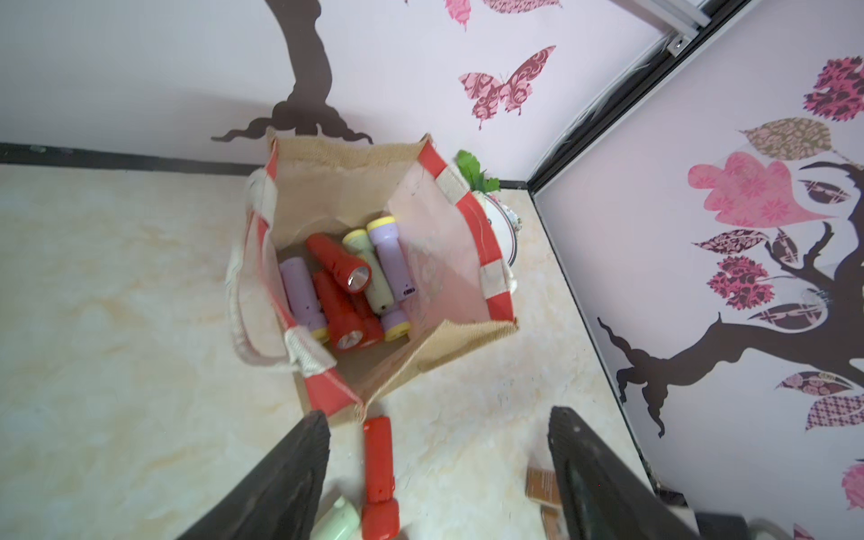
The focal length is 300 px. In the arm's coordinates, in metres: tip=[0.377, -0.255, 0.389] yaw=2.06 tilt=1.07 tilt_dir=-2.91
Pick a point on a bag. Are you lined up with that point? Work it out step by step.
Bag: at (325, 186)
Going straight down, the gripper lands at: (309, 448)
Error right in the picture: about -0.050 m (as if seen from straight overhead; perspective puts the point's pixel right of the landing spot)
Error up in the picture: about 0.237 m
Picture right, in the arm's axes = (cos(yaw), sin(yaw)) = (cos(2.06), sin(2.06)) = (-0.470, 0.883)
Picture up, in the arm's axes = (-sin(yaw), cos(yaw)) = (-0.883, -0.470)
Move = error right * picture right + error up * picture up = -0.050 * (-0.470, 0.883) + 0.237 * (-0.883, -0.470) = (-0.186, -0.156) m
Goal = tip + move = (0.377, -0.255) + (-0.186, -0.156) = (0.191, -0.411) m
Length of the move = sqrt((-0.186)^2 + (-0.156)^2) = 0.243 m
Lined up (within 0.02 m)? 0.243 >= 0.02, so no
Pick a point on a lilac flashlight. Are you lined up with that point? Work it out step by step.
Lilac flashlight: at (382, 229)
Going straight down, the gripper lands at: (309, 448)
Error right in the picture: about 0.041 m
Error up in the picture: about 0.269 m
Picture right, in the arm's axes = (cos(yaw), sin(yaw)) = (cos(2.06), sin(2.06)) = (-0.470, 0.883)
Picture up, in the arm's axes = (-sin(yaw), cos(yaw)) = (-0.883, -0.470)
Move = error right * picture right + error up * picture up = 0.041 * (-0.470, 0.883) + 0.269 * (-0.883, -0.470) = (-0.257, -0.090) m
Goal = tip + move = (0.377, -0.255) + (-0.257, -0.090) = (0.120, -0.345) m
Length of the move = sqrt((-0.257)^2 + (-0.090)^2) = 0.272 m
Lined up (within 0.02 m)? 0.272 >= 0.02, so no
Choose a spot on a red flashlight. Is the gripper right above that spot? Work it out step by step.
Red flashlight: at (343, 321)
Going straight down, the gripper lands at: (309, 448)
Error right in the picture: about 0.009 m
Error up in the picture: about 0.138 m
Picture right, in the arm's axes = (cos(yaw), sin(yaw)) = (cos(2.06), sin(2.06)) = (-0.470, 0.883)
Picture up, in the arm's axes = (-sin(yaw), cos(yaw)) = (-0.883, -0.470)
Move = error right * picture right + error up * picture up = 0.009 * (-0.470, 0.883) + 0.138 * (-0.883, -0.470) = (-0.126, -0.057) m
Goal = tip + move = (0.377, -0.255) + (-0.126, -0.057) = (0.251, -0.312) m
Length of the move = sqrt((-0.126)^2 + (-0.057)^2) = 0.138 m
Lined up (within 0.02 m)? 0.138 >= 0.02, so no
